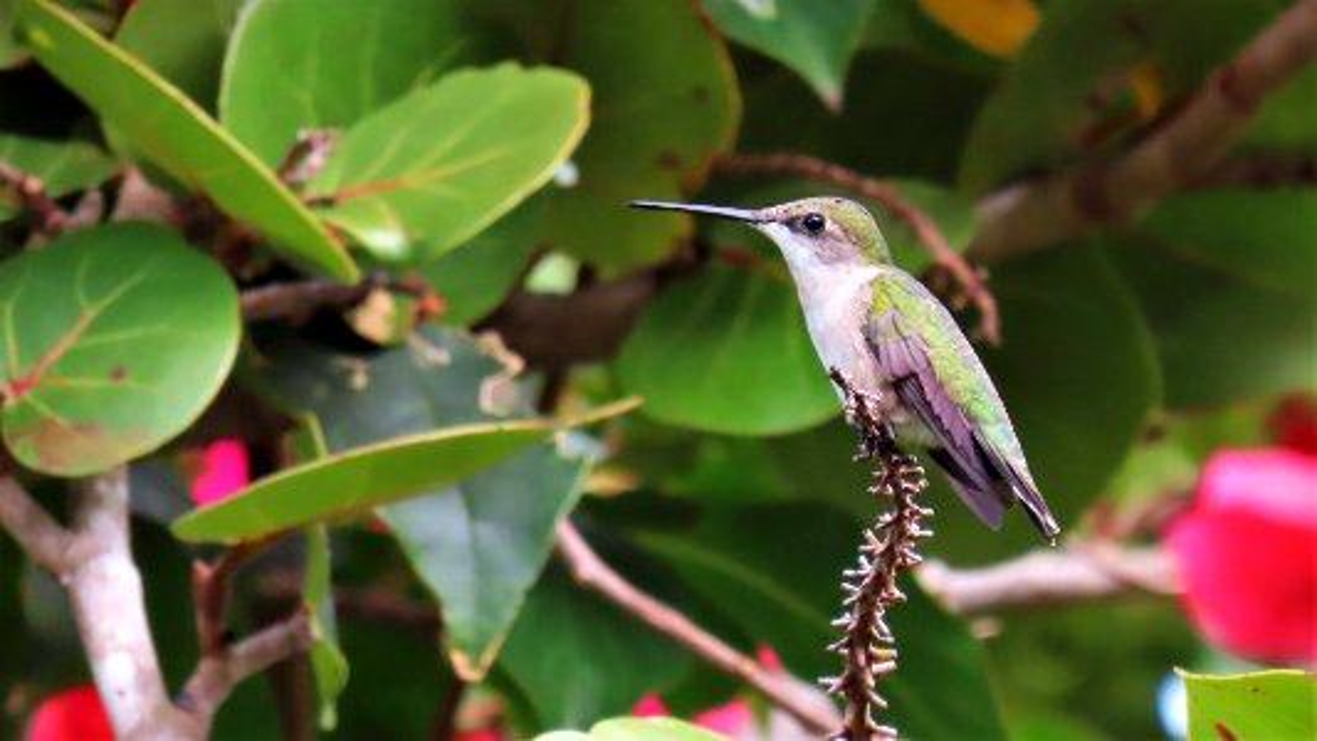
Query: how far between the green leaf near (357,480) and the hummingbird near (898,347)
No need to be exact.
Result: approximately 7 cm
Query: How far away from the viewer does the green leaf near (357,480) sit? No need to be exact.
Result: approximately 51 cm
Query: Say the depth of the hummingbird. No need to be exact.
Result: approximately 51 cm
